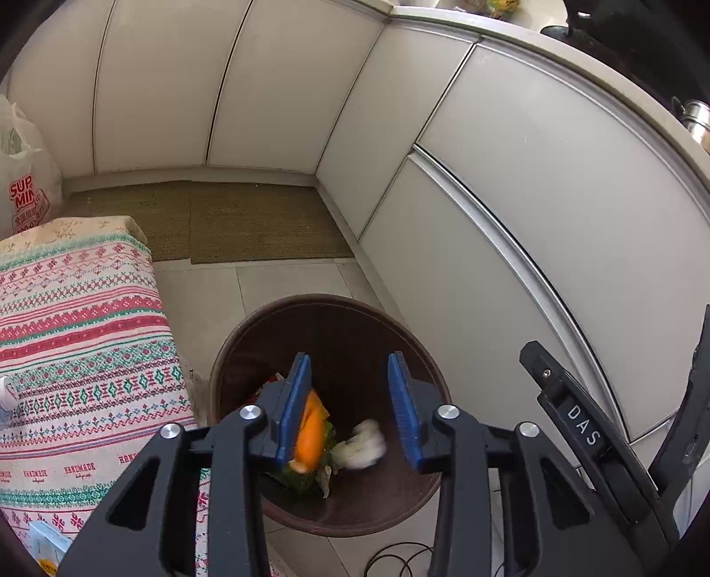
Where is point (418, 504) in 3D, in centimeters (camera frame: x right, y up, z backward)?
(6.3, -19.4, -19.0)

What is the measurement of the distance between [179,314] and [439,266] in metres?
0.553

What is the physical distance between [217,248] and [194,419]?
1.811 ft

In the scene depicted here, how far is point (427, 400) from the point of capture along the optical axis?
8.7 cm

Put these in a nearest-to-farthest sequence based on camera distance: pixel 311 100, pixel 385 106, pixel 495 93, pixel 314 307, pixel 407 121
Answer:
pixel 314 307
pixel 495 93
pixel 407 121
pixel 385 106
pixel 311 100

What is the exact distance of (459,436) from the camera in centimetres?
6.6

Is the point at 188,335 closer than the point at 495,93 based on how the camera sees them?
No

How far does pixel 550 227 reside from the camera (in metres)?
0.328

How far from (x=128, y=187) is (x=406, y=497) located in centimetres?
104.4

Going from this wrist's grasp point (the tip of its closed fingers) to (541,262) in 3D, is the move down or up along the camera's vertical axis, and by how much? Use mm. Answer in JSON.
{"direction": "up", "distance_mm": 84}

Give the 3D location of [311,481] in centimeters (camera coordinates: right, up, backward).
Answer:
(-6.2, -30.4, -36.5)

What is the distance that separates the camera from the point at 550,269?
0.335m

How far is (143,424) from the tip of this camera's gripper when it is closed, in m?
0.194

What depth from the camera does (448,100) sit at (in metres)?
0.437

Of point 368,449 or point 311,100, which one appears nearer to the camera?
point 368,449

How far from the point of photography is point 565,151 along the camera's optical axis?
0.906 ft

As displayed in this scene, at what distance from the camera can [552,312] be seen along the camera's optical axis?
1.109 feet

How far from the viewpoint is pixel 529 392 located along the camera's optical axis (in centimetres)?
36.9

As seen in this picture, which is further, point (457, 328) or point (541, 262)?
point (457, 328)

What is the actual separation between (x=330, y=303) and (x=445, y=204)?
0.335m

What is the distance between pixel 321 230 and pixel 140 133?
0.677 meters

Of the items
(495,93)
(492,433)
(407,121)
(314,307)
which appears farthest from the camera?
(407,121)

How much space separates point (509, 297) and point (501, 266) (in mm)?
54

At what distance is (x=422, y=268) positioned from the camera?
0.566 metres

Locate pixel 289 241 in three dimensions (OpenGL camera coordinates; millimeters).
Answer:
(-178, 153, -778)

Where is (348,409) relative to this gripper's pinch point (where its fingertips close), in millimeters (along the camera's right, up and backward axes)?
(-3, -162, -303)

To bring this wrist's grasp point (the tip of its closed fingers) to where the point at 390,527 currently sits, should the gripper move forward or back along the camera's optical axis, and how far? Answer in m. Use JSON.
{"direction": "forward", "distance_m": 0.041}
